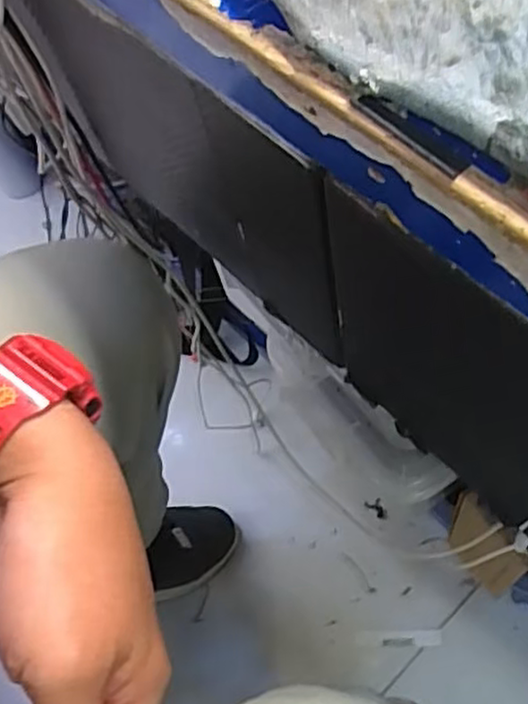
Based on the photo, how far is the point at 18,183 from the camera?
130.6 centimetres

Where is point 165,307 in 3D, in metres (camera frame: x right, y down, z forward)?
(-0.060, -0.030, 0.452)

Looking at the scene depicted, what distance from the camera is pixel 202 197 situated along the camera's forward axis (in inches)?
14.95

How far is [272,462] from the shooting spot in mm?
984

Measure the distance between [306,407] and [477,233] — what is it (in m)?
0.47

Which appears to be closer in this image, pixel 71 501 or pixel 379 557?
pixel 71 501

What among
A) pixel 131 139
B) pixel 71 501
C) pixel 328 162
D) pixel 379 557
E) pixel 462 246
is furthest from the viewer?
pixel 379 557

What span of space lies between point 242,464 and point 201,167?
688mm

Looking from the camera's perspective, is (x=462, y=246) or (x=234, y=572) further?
(x=234, y=572)

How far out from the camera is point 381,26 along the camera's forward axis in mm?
190

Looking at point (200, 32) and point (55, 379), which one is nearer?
point (200, 32)

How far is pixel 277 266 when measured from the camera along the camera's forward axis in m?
0.36

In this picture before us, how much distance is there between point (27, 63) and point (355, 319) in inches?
9.41

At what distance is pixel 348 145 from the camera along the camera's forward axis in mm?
203

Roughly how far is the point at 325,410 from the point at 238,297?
0.34 m

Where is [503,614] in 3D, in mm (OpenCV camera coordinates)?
(305, 329, 832)

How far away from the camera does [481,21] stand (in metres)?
0.18

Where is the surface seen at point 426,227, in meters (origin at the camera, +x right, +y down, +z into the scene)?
(0.051, -0.038, 0.201)

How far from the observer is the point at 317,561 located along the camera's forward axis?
91.3 centimetres

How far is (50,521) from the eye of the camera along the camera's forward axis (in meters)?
0.25

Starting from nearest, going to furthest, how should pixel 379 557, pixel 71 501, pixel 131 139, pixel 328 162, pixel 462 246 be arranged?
pixel 462 246 < pixel 328 162 < pixel 71 501 < pixel 131 139 < pixel 379 557

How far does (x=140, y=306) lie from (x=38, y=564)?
232 millimetres

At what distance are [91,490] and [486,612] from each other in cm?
72.3
